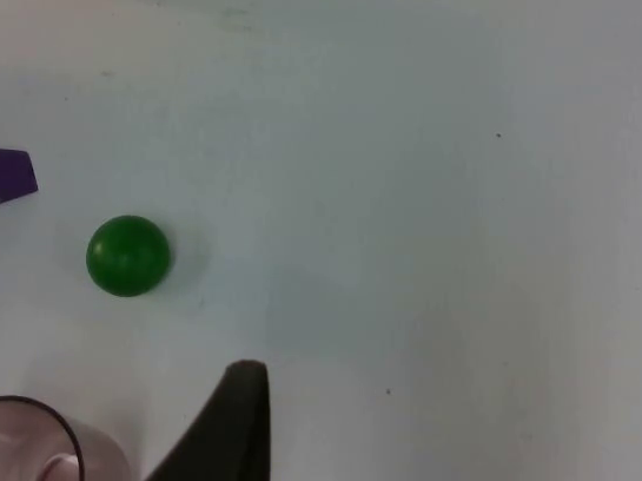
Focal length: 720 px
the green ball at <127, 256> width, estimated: 0.044 meters.
